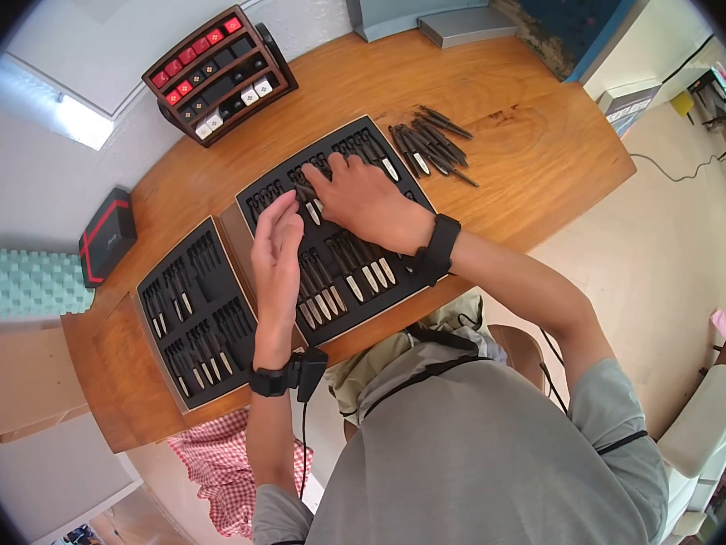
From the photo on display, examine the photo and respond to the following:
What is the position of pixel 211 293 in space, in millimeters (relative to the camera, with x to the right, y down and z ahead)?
(-223, 30, 368)

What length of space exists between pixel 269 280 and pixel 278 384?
115 millimetres

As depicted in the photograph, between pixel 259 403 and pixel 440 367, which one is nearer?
pixel 259 403

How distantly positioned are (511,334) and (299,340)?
1.721 ft

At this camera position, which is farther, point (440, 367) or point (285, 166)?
point (440, 367)

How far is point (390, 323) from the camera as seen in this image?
356 millimetres

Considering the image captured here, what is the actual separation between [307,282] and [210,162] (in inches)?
10.92

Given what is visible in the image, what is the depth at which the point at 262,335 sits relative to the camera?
0.881 ft

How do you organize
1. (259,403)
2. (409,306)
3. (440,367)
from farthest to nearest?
(440,367) > (409,306) > (259,403)

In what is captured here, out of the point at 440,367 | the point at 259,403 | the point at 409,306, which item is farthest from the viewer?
the point at 440,367

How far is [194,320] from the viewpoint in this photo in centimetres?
37.0

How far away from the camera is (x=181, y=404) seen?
387mm

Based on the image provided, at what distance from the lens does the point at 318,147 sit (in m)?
0.355

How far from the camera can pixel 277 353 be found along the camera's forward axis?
27.4cm

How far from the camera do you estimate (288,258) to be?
0.256 meters

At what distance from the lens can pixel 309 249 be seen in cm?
35.4

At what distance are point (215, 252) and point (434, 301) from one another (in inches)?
12.58

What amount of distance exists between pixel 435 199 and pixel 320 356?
9.66 inches

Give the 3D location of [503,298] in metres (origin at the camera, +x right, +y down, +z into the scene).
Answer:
(0.137, 0.025, 0.247)

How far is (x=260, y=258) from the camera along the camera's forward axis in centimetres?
26.3

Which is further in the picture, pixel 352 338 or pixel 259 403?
pixel 352 338

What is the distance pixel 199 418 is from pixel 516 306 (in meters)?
0.514

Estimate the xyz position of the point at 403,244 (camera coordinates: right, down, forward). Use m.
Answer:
(0.038, -0.026, 0.258)
